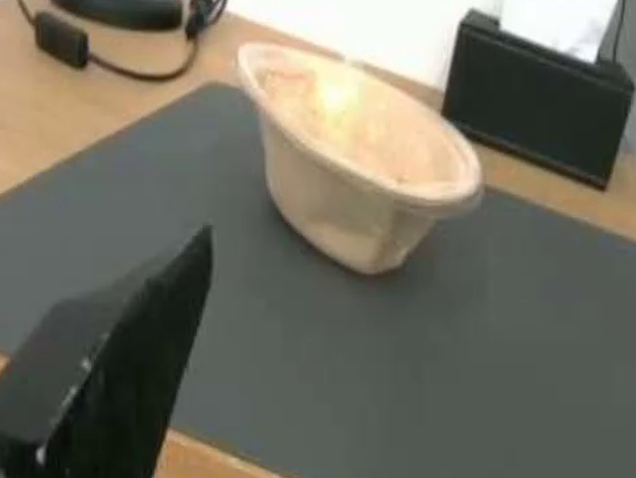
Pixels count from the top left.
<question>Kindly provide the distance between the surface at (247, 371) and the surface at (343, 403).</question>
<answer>Approximately 4.9 cm.</answer>
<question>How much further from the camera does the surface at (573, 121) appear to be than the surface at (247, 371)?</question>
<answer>That's about 34.1 cm.</answer>
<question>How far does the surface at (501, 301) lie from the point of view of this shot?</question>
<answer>I'd estimate 43.3 cm.</answer>
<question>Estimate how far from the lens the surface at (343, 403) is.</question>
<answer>About 32.4 cm.</answer>
